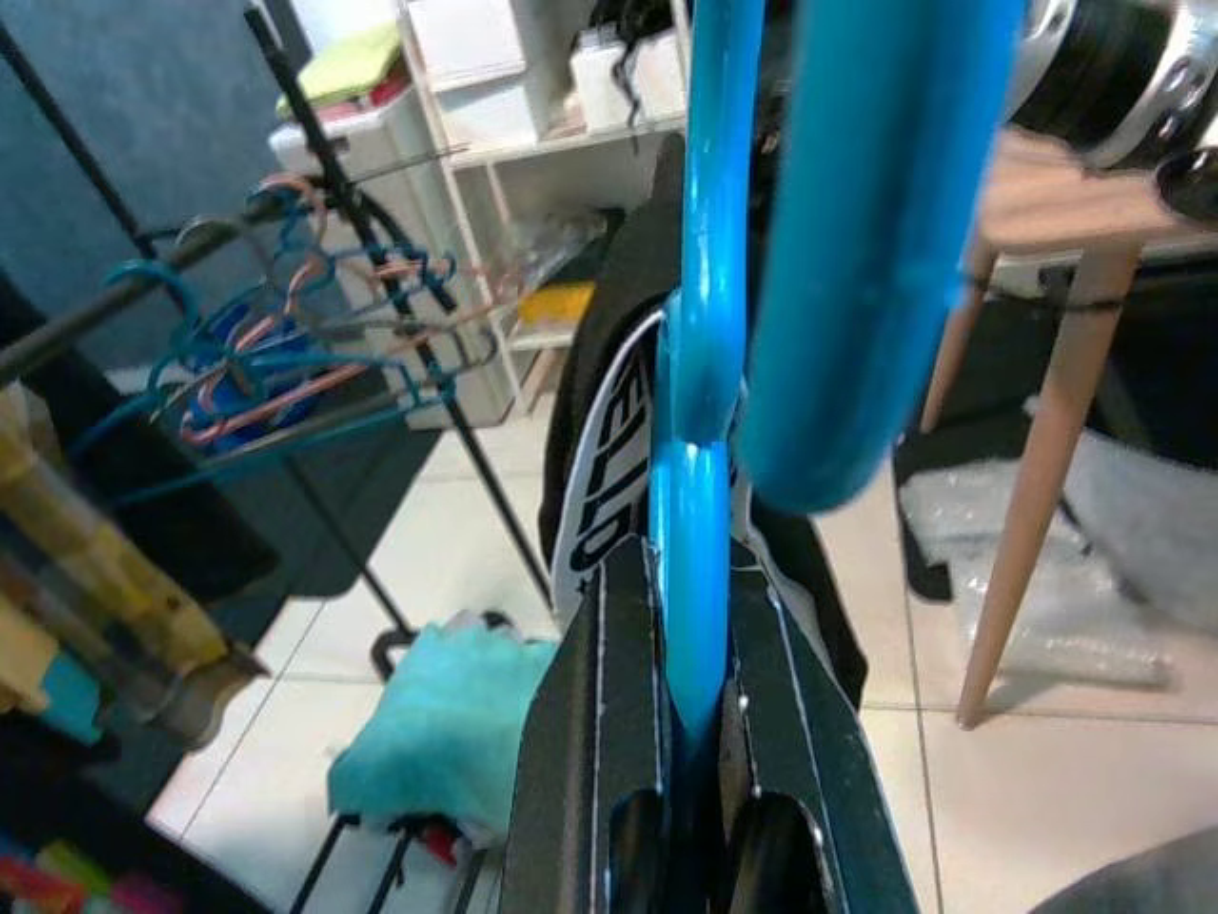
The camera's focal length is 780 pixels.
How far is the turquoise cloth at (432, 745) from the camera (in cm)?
101.6
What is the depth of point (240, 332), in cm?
67.4
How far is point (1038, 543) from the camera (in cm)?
84.3
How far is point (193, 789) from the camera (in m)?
1.216
